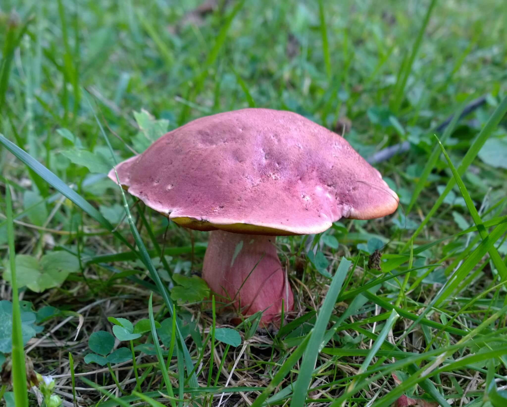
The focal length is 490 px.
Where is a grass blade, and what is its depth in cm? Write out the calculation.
Location: (149, 263)
Edge pixels: (85, 96), (196, 387)
Apparent size = √((196 - 85)² + (387 - 96)²) = 311 px
Actual size ≈ 11.3 cm
Depth = focal length × actual size / apparent size = 490 × 11.3 / 311 = 17.8 cm
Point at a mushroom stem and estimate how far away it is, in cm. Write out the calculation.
Location: (247, 275)
Edge pixels: (209, 235), (284, 311)
Apparent size = √((284 - 209)² + (311 - 235)²) = 107 px
Actual size ≈ 4.5 cm
Depth = focal length × actual size / apparent size = 490 × 4.5 / 107 = 20.6 cm
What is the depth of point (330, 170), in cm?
18.8
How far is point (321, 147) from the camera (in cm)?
19.3
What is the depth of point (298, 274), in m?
0.223
